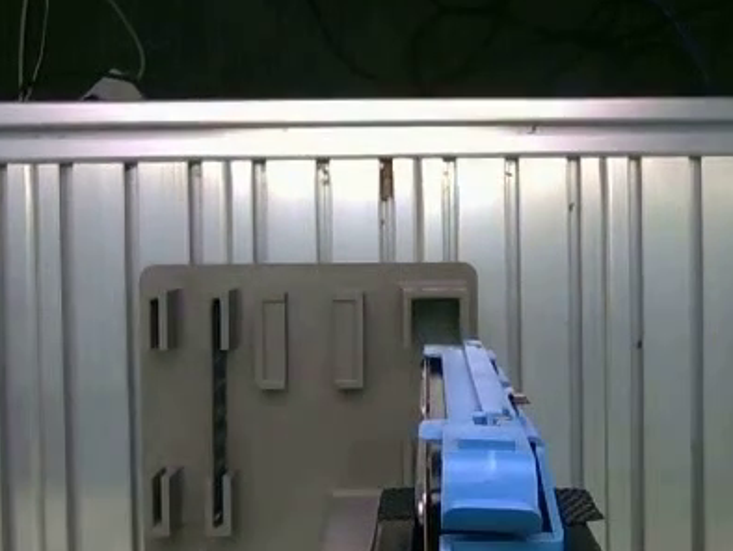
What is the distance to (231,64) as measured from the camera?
4.217 feet

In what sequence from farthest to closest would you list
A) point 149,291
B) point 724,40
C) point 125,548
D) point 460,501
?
point 724,40 → point 125,548 → point 149,291 → point 460,501

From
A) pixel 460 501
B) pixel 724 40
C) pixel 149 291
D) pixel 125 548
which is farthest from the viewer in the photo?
pixel 724 40

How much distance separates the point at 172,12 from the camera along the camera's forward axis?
1.284 meters

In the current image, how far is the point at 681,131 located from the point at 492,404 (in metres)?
0.358

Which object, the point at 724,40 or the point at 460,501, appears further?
the point at 724,40

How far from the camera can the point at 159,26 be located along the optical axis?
4.224 feet

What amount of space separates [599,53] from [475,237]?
3.069 feet

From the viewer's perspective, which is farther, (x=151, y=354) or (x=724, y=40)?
(x=724, y=40)

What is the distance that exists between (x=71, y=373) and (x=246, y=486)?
0.130 meters

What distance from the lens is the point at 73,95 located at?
4.282ft

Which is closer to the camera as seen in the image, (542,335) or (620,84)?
(542,335)

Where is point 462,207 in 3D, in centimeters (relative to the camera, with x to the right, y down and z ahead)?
(6.1, -4.3, 46.5)

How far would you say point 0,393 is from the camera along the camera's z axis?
482 mm

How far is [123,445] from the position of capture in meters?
0.481

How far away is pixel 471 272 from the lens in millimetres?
461

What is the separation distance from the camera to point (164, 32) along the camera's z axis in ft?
4.225

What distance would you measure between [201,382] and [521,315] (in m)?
0.204

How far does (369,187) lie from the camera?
1.530 ft

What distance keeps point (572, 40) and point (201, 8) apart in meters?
0.647

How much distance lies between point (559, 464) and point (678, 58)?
1025mm

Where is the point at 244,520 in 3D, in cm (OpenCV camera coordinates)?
(-7.5, 15.1, 47.3)

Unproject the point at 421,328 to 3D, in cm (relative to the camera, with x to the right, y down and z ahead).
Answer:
(3.4, 3.2, 44.5)
